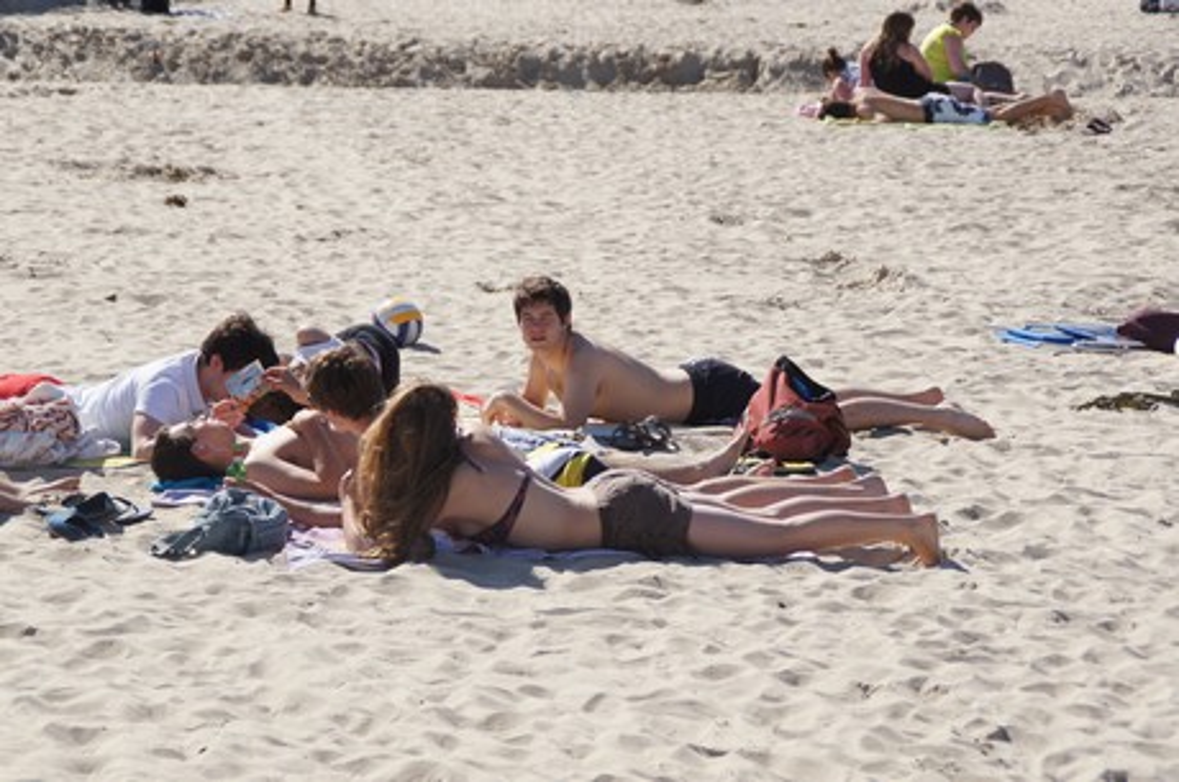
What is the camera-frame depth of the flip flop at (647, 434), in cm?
1536.5
